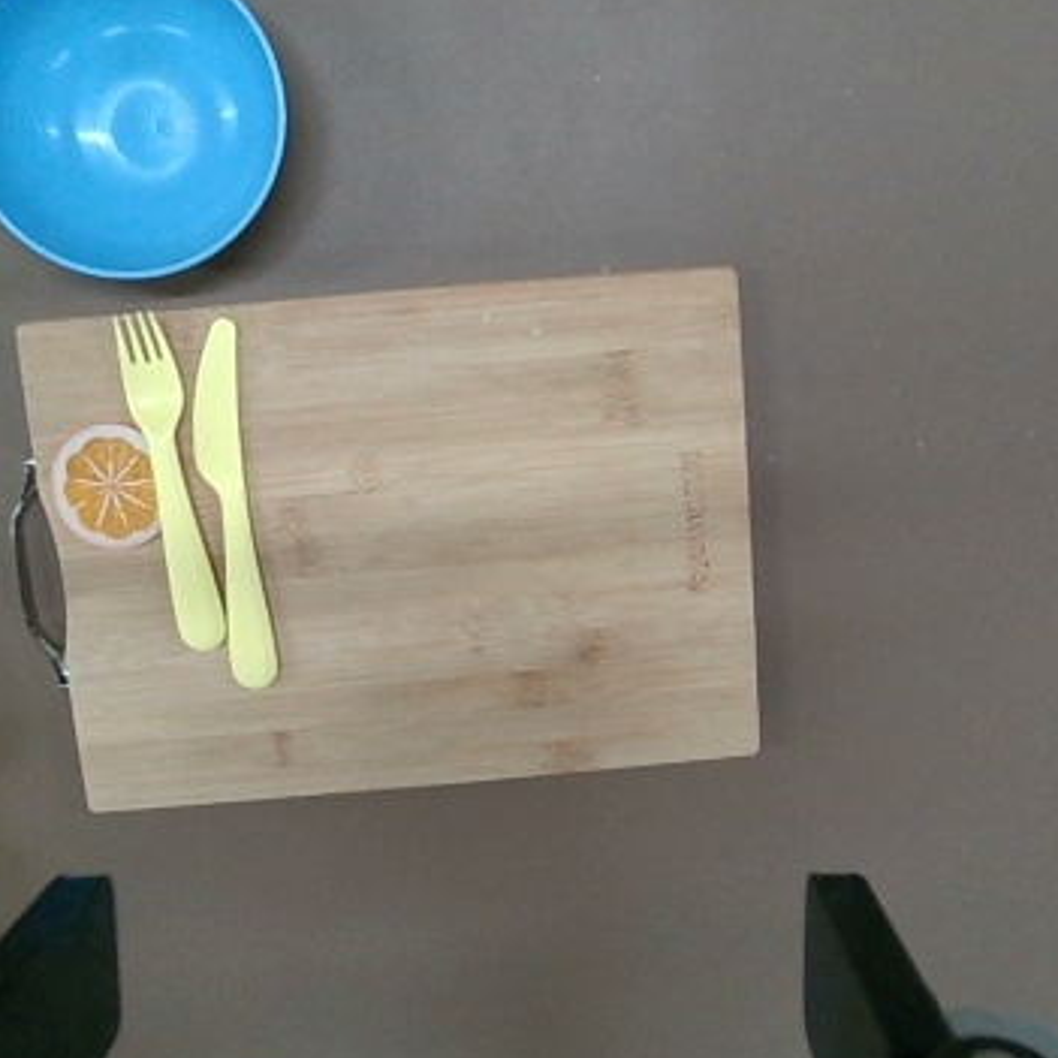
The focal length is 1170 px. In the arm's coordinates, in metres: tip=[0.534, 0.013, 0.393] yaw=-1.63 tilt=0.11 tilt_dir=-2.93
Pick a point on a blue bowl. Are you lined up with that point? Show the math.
Blue bowl: at (116, 82)
Spot straight below the gripper: (490, 436)
Offset right in the picture ≈ -0.159 m
Offset up in the picture ≈ 0.161 m
Picture right, in the arm's axes = (cos(yaw), sin(yaw)) = (cos(-1.63), sin(-1.63)) = (-0.059, -0.998)
Picture up, in the arm's axes = (-sin(yaw), cos(yaw)) = (0.998, -0.059)
Move = offset right × picture right + offset up × picture up = -0.159 × (-0.059, -0.998) + 0.161 × (0.998, -0.059) = (0.170, 0.149) m
Goal = tip + move = (0.534, 0.013) + (0.170, 0.149) = (0.704, 0.162) m
Distance to move = √(0.170² + 0.149²) = 0.226 m
Lined up (within 0.02 m)? 0.226 ≥ 0.02, so no
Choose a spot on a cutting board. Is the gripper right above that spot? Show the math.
Cutting board: at (498, 474)
Spot straight below the gripper: (490, 436)
Offset right in the picture ≈ 0.003 m
Offset up in the picture ≈ -0.018 m
Picture right, in the arm's axes = (cos(yaw), sin(yaw)) = (cos(-1.63), sin(-1.63)) = (-0.059, -0.998)
Picture up, in the arm's axes = (-sin(yaw), cos(yaw)) = (0.998, -0.059)
Move = offset right × picture right + offset up × picture up = 0.003 × (-0.059, -0.998) + (-0.018) × (0.998, -0.059) = (-0.018, -0.002) m
Goal = tip + move = (0.534, 0.013) + (-0.018, -0.002) = (0.516, 0.011) m
Distance to move = √((-0.018)² + (-0.002)²) = 0.018 m
Lined up (within 0.02 m)? 0.018 < 0.02, so yes
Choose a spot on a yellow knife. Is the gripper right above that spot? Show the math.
Yellow knife: at (215, 393)
Spot straight below the gripper: (490, 436)
Offset right in the picture ≈ -0.124 m
Offset up in the picture ≈ 0.025 m
Picture right, in the arm's axes = (cos(yaw), sin(yaw)) = (cos(-1.63), sin(-1.63)) = (-0.059, -0.998)
Picture up, in the arm's axes = (-sin(yaw), cos(yaw)) = (0.998, -0.059)
Move = offset right × picture right + offset up × picture up = -0.124 × (-0.059, -0.998) + 0.025 × (0.998, -0.059) = (0.032, 0.122) m
Goal = tip + move = (0.534, 0.013) + (0.032, 0.122) = (0.566, 0.135) m
Distance to move = √(0.032² + 0.122²) = 0.126 m
Lined up (within 0.02 m)? 0.126 ≥ 0.02, so no
